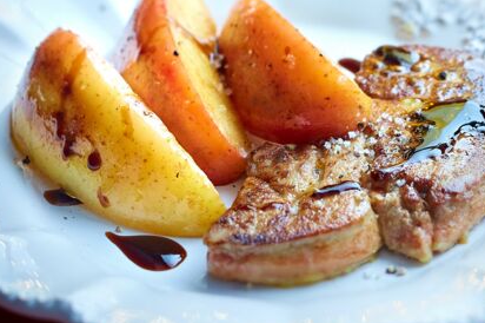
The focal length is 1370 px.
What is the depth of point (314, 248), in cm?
37.0
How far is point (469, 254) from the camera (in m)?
0.379
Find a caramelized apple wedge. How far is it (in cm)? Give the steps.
Pixel: (107, 143)
Opposite edges: (27, 70), (204, 232)
Span in pixels = √((204 - 27)² + (232 - 70)²) = 240 px
Real span ≈ 6.9 cm
Distance = focal length × real span / span in pixels = 1370 × 6.9 / 240 = 39.4 cm
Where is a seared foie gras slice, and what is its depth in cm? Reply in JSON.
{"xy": [392, 166], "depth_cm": 38.7}
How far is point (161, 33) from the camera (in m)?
0.417
